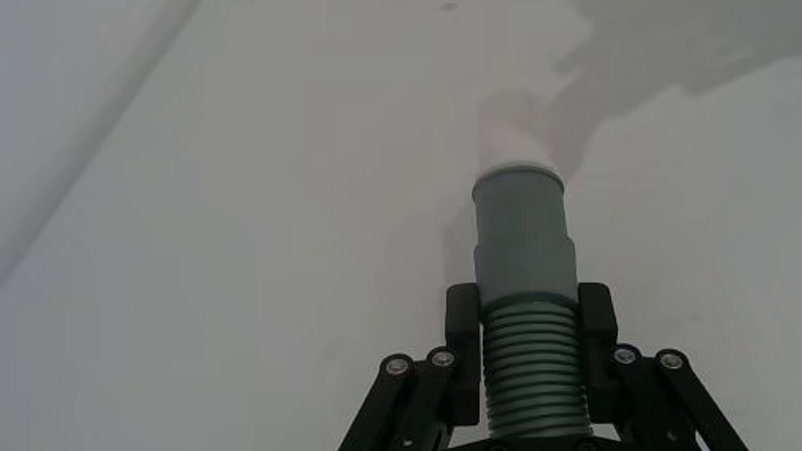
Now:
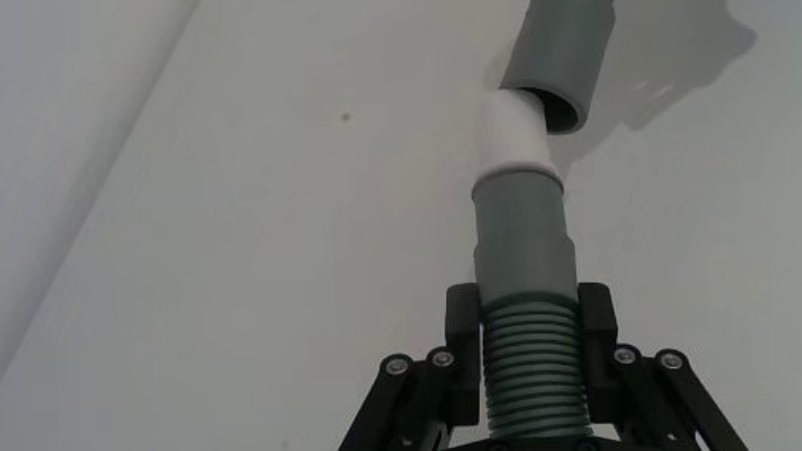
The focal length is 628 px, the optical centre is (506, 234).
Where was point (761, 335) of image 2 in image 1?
out of view
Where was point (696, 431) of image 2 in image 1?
on the gripper
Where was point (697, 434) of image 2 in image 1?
on the gripper
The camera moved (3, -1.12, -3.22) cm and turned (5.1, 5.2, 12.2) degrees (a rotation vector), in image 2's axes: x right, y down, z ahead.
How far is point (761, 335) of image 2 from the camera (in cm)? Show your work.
In image 1: out of view, so can't triangulate
Depth by eye ≈ 20.2 cm
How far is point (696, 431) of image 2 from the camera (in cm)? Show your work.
In image 1: it moves with the camera, so can't triangulate
Depth by eye ≈ 12.0 cm
